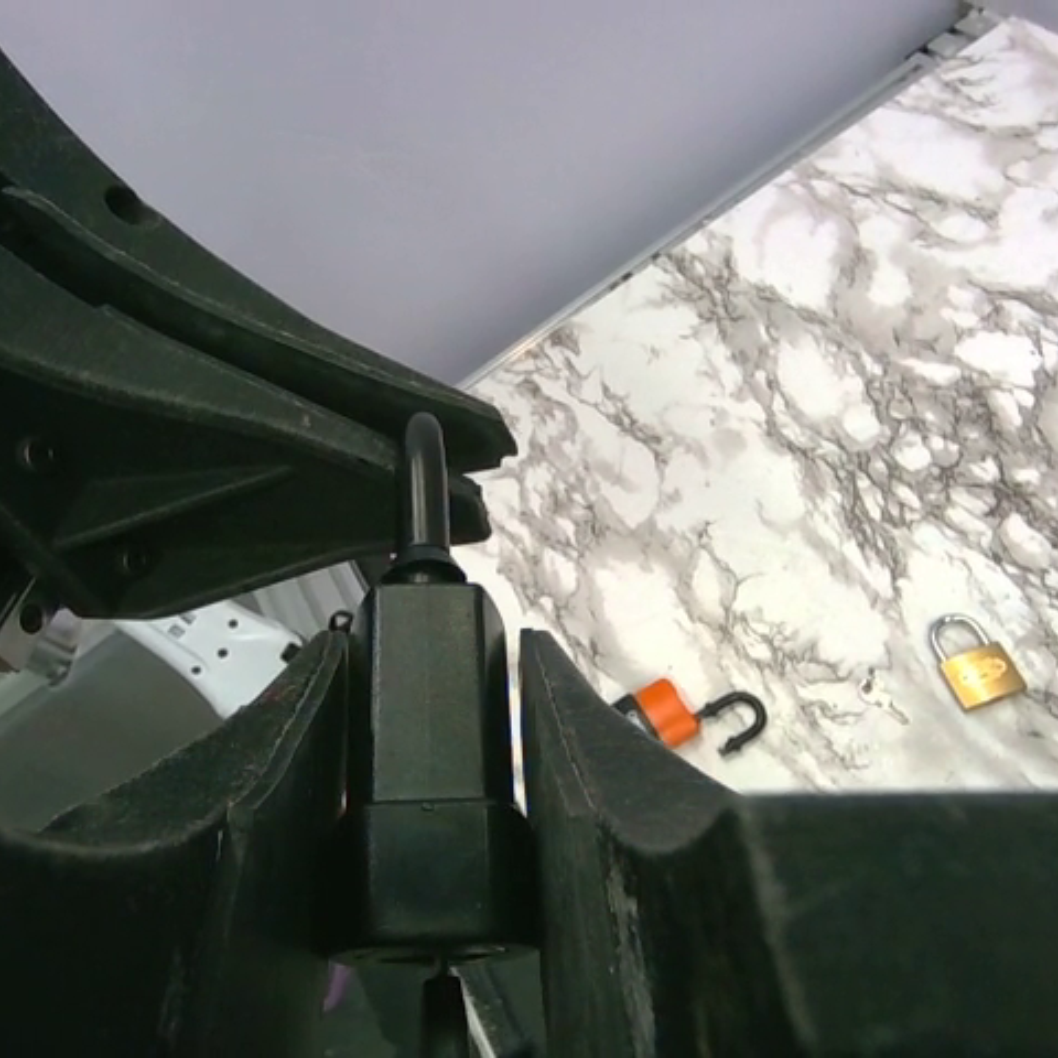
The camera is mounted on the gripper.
- how wide is the brass padlock, more than 0.055 metres?
- nope
- How long is the brass padlock in actual size in metres?
- 0.059 metres
- Depth of the brass padlock from the viewer in metres?
- 0.507 metres
